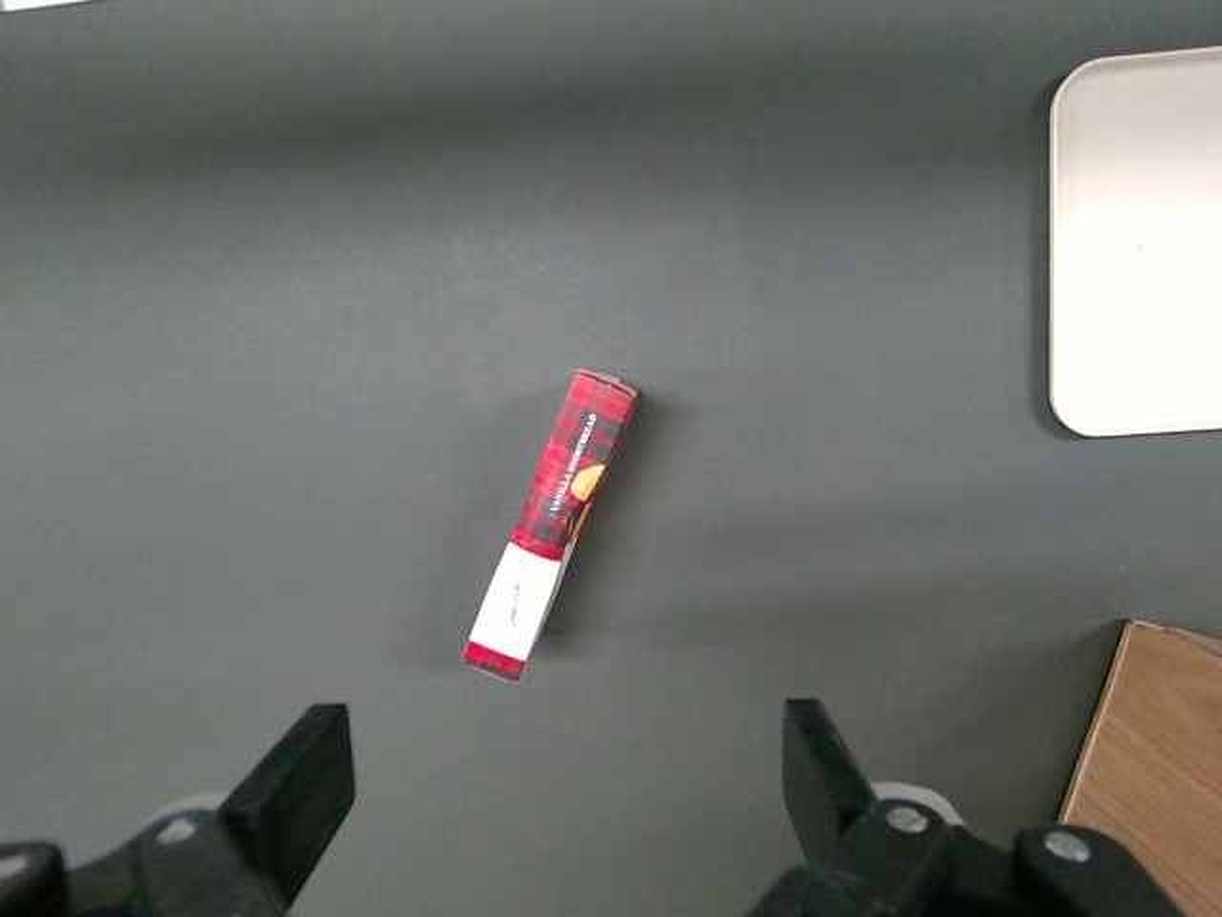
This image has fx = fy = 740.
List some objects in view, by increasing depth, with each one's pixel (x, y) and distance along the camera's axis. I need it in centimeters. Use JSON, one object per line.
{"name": "red and white box", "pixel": [592, 419], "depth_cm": 47.4}
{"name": "white plastic tray", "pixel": [1137, 140], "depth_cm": 51.5}

